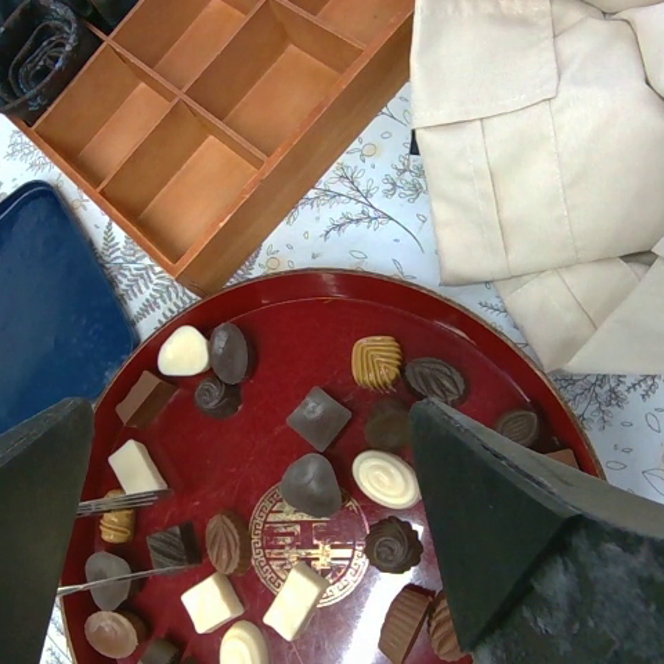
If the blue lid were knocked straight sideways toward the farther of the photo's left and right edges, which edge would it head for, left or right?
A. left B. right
B. right
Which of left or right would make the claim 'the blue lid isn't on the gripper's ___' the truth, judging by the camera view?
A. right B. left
A. right
